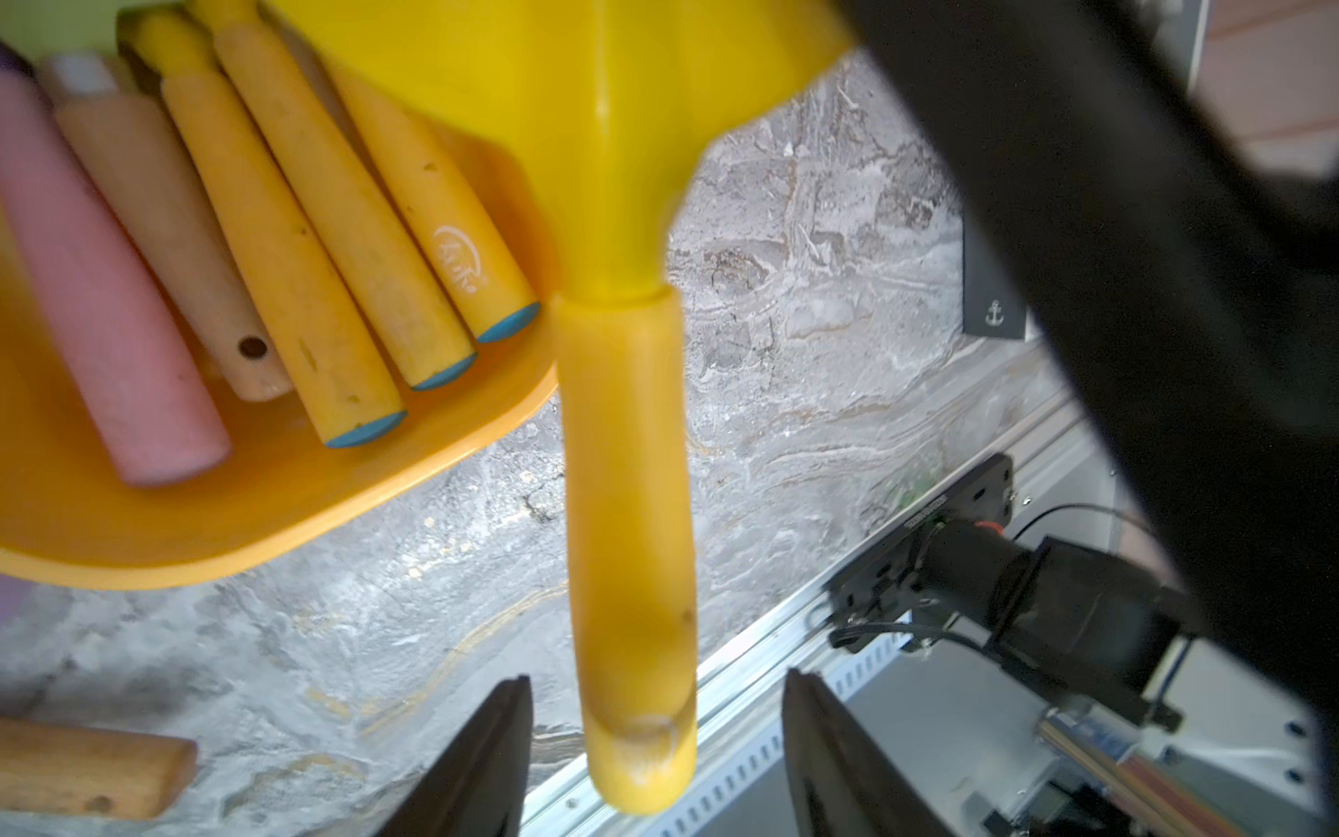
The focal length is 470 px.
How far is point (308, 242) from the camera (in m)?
0.139
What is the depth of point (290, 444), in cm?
16.8
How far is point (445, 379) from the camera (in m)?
0.157
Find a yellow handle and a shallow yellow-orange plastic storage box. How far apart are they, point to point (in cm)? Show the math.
Yellow handle: pixel (402, 300), depth ≈ 14.6 cm
Shallow yellow-orange plastic storage box: pixel (281, 469), depth ≈ 16.0 cm
Difference in the image plane ≈ 7.0 cm
Depth difference = 16.0 − 14.6 = 1.4 cm
Total distance = √(difference in the image plane² + depth difference²) = √(7.0² + 1.4²) = 7.1 cm
